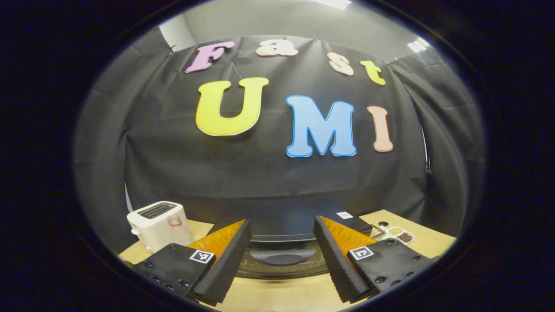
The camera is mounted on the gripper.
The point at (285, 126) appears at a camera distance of 60 cm.
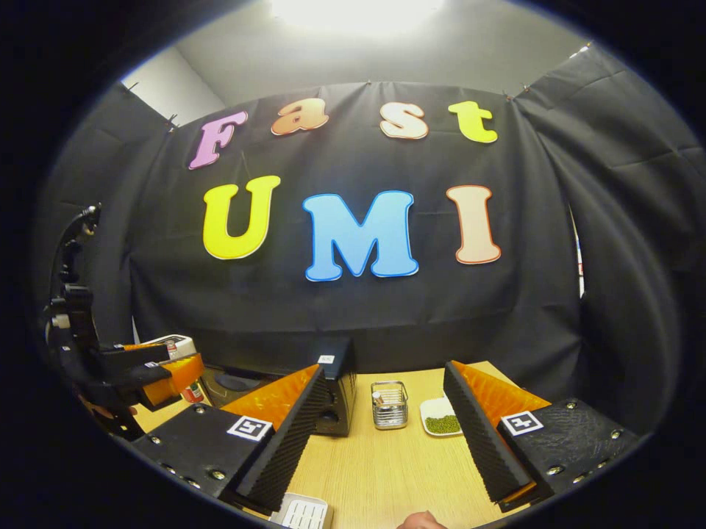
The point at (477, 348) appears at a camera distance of 63 cm.
